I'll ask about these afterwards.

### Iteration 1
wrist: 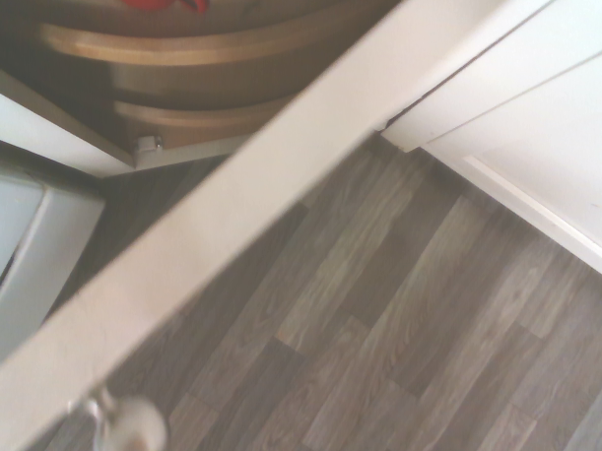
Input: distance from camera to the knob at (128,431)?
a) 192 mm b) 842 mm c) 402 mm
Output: a)
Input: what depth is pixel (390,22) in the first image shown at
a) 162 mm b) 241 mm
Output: a)

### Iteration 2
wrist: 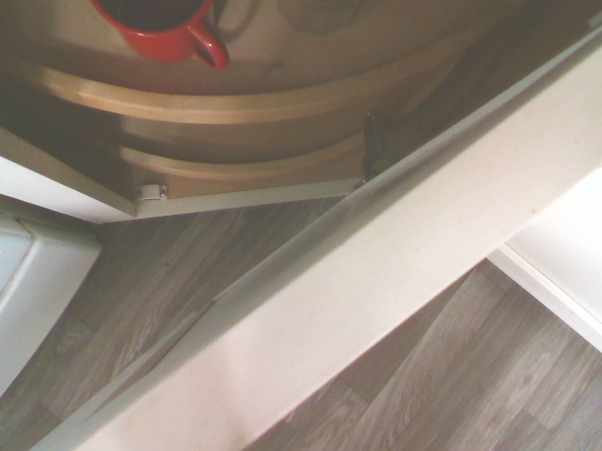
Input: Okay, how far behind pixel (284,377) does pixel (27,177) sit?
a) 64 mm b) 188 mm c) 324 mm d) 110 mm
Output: c)
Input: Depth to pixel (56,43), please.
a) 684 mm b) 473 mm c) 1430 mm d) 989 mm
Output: b)
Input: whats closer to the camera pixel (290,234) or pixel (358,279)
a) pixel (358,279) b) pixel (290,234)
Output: a)
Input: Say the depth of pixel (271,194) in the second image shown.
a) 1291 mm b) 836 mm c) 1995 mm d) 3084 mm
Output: b)
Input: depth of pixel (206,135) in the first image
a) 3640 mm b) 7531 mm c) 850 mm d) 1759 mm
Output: c)
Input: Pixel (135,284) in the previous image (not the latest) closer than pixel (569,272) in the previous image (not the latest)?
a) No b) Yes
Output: b)
